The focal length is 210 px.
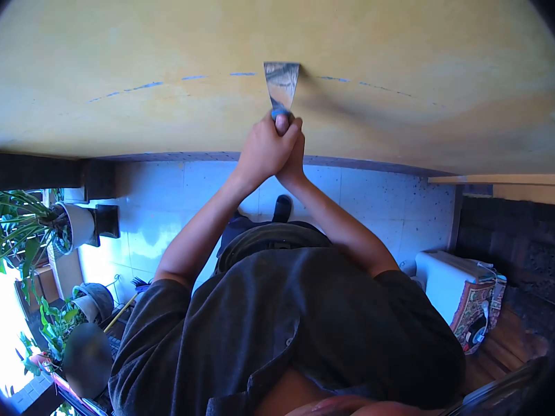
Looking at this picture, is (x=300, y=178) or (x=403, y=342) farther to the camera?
(x=300, y=178)

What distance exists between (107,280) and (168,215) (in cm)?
107.4

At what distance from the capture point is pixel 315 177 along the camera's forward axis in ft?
4.836

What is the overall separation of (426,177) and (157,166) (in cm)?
219.7

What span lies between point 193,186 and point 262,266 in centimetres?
132.8

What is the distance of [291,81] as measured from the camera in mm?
266

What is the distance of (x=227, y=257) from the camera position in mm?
461

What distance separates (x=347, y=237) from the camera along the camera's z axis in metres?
0.384

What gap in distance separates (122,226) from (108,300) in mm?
751

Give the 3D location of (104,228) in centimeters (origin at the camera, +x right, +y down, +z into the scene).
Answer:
(-153.6, 20.1, 143.5)

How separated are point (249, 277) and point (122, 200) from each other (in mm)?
1820

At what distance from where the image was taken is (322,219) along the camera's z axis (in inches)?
15.48

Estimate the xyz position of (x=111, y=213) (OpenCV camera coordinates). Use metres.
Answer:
(-1.451, 0.059, 1.456)

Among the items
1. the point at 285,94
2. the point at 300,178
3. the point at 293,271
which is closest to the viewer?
the point at 285,94

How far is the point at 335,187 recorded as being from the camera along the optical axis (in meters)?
1.486

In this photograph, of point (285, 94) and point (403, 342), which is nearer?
point (403, 342)

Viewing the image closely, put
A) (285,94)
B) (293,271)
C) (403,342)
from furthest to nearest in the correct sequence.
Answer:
(293,271)
(285,94)
(403,342)

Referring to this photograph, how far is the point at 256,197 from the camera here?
1.506m

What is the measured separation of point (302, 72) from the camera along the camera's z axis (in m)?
0.267

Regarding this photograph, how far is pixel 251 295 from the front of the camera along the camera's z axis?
27.6 centimetres

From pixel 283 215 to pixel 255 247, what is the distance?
1.078 metres

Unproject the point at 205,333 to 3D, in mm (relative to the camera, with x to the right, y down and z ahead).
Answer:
(-82, 148, 209)

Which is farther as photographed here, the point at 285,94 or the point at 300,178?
the point at 300,178
